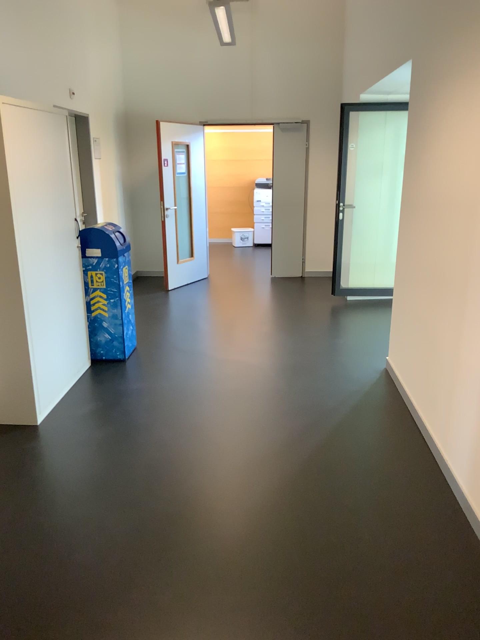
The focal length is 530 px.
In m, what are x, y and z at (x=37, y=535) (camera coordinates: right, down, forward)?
(-0.89, 0.95, 2.31)

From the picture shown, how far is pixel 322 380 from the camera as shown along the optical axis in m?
3.89

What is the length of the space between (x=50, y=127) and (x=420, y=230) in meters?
2.40

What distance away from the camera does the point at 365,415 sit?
132 inches

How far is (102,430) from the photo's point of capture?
10.5 ft

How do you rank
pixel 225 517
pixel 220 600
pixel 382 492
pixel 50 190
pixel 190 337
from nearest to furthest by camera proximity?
1. pixel 220 600
2. pixel 225 517
3. pixel 382 492
4. pixel 50 190
5. pixel 190 337

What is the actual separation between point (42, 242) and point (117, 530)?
1843mm

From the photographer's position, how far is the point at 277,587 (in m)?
2.01

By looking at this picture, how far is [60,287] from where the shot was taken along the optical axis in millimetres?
3631

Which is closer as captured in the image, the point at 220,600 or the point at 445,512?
the point at 220,600

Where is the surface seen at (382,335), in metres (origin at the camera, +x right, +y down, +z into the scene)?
(1.29, 0.15, 4.85)

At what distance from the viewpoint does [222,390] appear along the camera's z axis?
375cm

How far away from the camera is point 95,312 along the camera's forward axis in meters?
4.18

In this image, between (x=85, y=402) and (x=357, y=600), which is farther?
(x=85, y=402)

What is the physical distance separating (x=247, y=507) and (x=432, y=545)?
0.82 meters

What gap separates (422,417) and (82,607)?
2.01 meters

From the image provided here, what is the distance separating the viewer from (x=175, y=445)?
302cm

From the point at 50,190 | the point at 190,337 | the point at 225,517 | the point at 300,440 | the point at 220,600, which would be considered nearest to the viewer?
the point at 220,600

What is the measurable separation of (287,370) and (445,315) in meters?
1.56

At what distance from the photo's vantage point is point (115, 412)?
3.43 m

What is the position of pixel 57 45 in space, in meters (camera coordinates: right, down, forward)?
(-1.60, -2.38, 4.63)

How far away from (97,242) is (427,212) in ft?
7.86

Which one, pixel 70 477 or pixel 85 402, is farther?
pixel 85 402
